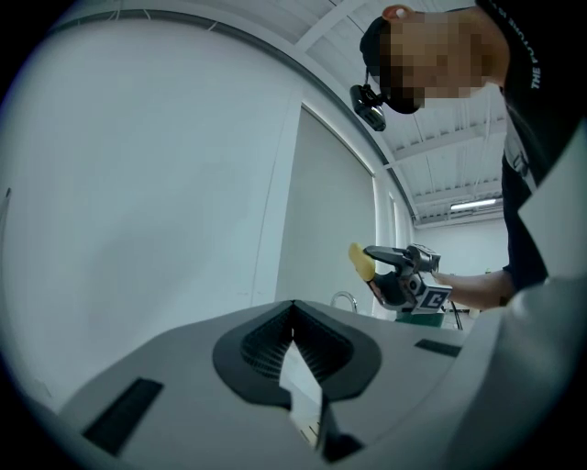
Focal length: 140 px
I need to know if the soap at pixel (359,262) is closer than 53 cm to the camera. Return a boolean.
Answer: true
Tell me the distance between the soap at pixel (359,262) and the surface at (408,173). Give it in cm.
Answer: Around 261.7 cm.
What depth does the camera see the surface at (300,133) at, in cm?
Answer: Looks like 89.8 cm.
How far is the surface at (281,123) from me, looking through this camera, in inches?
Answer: Estimated at 24.1 in.
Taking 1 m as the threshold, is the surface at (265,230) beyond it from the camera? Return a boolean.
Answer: false
